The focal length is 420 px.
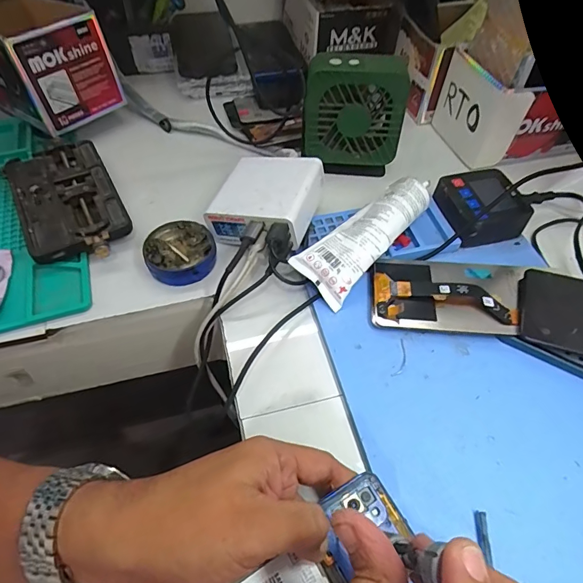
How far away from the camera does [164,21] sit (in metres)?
0.539

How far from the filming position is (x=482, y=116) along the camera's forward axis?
0.447 meters

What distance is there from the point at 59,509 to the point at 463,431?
0.835ft

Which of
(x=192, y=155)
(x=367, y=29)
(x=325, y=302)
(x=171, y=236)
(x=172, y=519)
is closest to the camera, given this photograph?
(x=172, y=519)

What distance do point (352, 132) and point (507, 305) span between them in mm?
222

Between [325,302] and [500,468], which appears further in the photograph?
[325,302]

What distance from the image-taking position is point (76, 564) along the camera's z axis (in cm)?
21.2

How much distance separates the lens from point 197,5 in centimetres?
59.7

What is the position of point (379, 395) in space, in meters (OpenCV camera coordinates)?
(0.065, 0.076, 0.310)

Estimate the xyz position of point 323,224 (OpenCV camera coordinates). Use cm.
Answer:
(3.0, -6.4, 40.4)

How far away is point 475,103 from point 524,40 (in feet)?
0.238

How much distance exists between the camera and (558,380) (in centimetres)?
31.7

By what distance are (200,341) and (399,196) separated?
0.704ft

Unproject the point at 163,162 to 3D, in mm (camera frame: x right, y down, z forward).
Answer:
(-141, -142, 465)

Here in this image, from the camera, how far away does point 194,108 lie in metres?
0.541

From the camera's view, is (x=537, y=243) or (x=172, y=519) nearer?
(x=172, y=519)

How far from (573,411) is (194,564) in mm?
277

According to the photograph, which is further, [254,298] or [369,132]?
[369,132]

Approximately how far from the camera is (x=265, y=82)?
56.3 centimetres

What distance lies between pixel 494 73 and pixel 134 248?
0.394m

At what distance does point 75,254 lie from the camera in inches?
14.68

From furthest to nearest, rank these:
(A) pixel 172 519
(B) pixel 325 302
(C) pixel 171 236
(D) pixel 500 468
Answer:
(C) pixel 171 236 > (B) pixel 325 302 > (D) pixel 500 468 > (A) pixel 172 519

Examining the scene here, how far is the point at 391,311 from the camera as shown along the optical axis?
33.8cm
